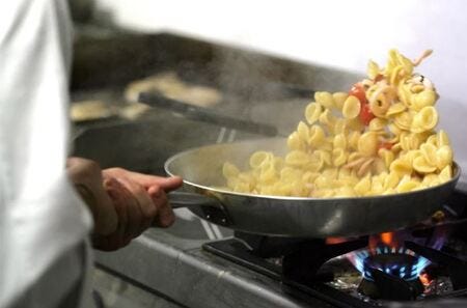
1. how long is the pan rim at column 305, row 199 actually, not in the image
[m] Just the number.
0.305
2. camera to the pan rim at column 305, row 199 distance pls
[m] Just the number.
1.429
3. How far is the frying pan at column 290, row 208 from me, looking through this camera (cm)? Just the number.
144.2
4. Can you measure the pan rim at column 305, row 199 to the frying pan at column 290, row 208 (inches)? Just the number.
0.9
